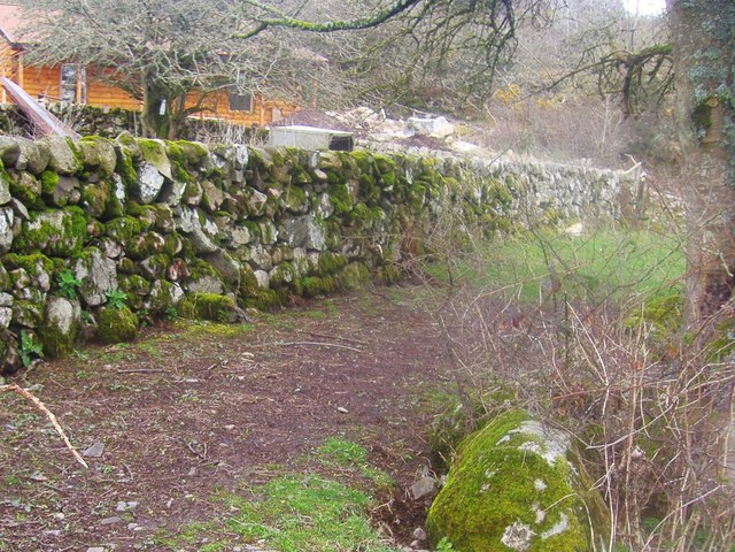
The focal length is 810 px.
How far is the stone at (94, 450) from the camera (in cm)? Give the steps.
Edge pixels: (84, 457), (103, 442)
True span ~ 12.1 cm
Span in the image = sqrt((103 - 84)**2 + (457 - 442)**2) = 24 px
Depth = focal length * true span / span in the image = 810 * 12.1 / 24 = 408.4 cm
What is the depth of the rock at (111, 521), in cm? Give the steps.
Edge pixels: (100, 523), (121, 518)
True span ~ 9.4 cm
Span in the image = sqrt((121 - 100)**2 + (523 - 518)**2) = 22 px
Depth = focal length * true span / span in the image = 810 * 9.4 / 22 = 346.1 cm
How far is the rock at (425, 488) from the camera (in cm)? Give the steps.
Edge pixels: (410, 488), (437, 488)
True span ~ 14.5 cm
Span in the image = 437 - 410 = 27 px
Depth = focal length * true span / span in the image = 810 * 14.5 / 27 = 435.0 cm
